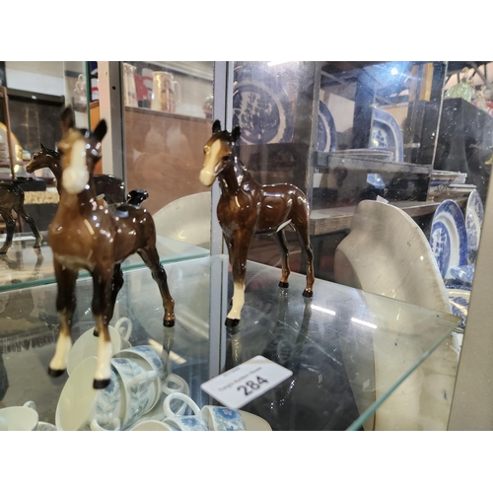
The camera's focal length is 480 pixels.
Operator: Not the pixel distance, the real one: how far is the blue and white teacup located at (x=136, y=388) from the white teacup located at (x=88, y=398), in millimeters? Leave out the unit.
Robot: 49
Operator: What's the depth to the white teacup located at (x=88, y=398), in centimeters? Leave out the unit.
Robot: 49.6
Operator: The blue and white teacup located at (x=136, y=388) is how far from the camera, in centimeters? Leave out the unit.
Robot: 50.3
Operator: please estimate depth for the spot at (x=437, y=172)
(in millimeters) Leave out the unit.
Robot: 741
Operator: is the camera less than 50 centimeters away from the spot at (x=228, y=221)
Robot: Nope.
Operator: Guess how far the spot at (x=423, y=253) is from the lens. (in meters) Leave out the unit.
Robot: 0.714
